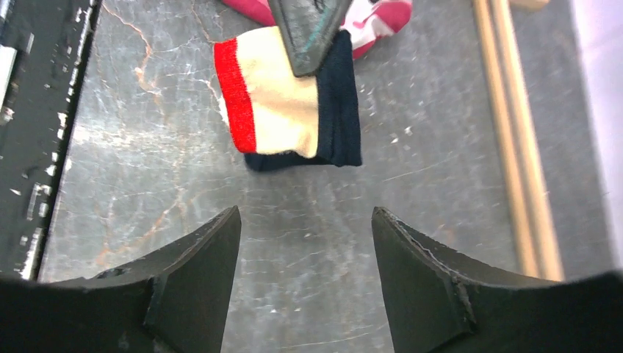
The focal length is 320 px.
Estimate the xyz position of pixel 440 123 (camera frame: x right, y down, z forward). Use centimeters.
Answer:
(17.0, -7.0, 41.3)

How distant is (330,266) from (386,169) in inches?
5.15

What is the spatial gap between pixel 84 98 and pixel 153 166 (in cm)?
8.7

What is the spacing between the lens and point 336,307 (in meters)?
0.32

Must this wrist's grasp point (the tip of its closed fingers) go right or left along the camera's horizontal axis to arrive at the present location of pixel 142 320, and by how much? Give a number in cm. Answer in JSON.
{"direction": "left", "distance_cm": 3.1}

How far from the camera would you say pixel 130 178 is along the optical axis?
0.29 meters

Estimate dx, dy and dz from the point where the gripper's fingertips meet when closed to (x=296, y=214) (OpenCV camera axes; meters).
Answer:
(-0.012, 0.021, 0.180)

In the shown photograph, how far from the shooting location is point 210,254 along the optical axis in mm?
102

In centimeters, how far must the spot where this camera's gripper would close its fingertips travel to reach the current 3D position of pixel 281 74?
8.0

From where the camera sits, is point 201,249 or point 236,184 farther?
point 236,184

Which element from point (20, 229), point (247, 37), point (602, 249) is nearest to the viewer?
point (247, 37)

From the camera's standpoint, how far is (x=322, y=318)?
12.42 inches

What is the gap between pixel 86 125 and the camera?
286 mm

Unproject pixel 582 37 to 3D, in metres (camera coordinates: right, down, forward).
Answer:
(0.479, -0.245, 0.553)

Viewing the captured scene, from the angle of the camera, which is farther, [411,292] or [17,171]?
[17,171]

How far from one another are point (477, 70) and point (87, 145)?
492 mm

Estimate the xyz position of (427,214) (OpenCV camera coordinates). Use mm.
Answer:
(140, 44, 379)

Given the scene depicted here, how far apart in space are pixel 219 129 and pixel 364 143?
0.16 m

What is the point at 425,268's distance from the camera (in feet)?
0.27

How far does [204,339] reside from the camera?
9.7 cm

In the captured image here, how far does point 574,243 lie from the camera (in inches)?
17.48

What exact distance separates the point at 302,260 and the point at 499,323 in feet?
0.91

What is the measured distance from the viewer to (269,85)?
0.18 meters

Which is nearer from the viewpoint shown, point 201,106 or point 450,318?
point 450,318

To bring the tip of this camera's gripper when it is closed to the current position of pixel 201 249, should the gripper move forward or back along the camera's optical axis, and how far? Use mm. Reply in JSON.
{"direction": "back", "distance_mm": 55}

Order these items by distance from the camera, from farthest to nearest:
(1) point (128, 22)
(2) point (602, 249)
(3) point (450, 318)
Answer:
(2) point (602, 249) → (1) point (128, 22) → (3) point (450, 318)

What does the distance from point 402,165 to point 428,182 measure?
0.132ft
